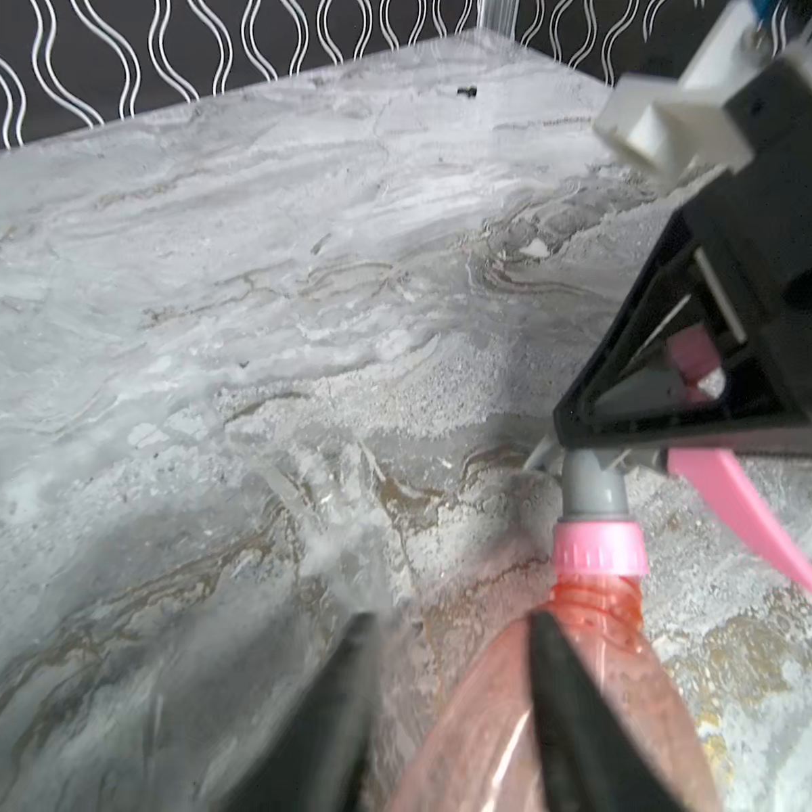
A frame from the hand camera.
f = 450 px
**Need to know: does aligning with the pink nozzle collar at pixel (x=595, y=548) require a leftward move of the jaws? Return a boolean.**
false

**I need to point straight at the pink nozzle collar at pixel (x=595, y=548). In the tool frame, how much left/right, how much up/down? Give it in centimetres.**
Go 4.5 cm right and 2.3 cm down.

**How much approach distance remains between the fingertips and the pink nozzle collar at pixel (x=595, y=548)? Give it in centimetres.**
4.7 cm more.

